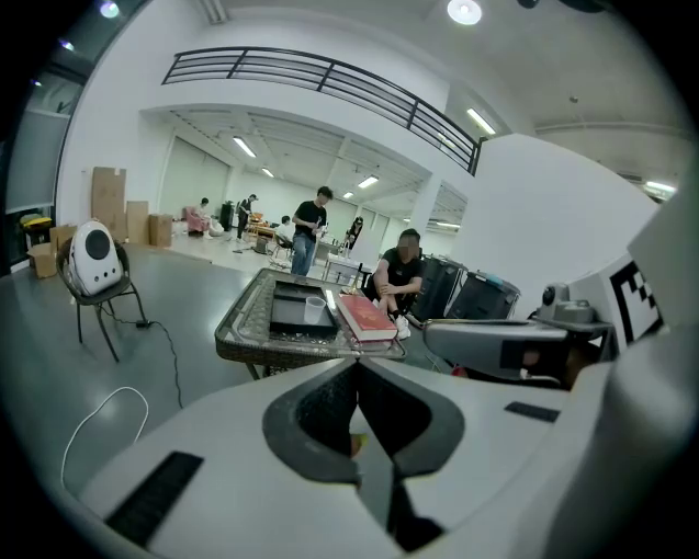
Estimate depth: the cup. I need it in m. Roughly is fine. Digits only.
0.5

From where this photo was taken, how far away is the spot at pixel <383, 295>? I need it in m. Roughly is fine. Digits only.
1.3

Locate any tray and estimate the distance from the camera (m).
<284, 317>, 0.5 m

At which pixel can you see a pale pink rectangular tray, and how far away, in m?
Pale pink rectangular tray not found.

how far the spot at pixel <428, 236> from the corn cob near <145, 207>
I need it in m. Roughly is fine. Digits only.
Not visible.

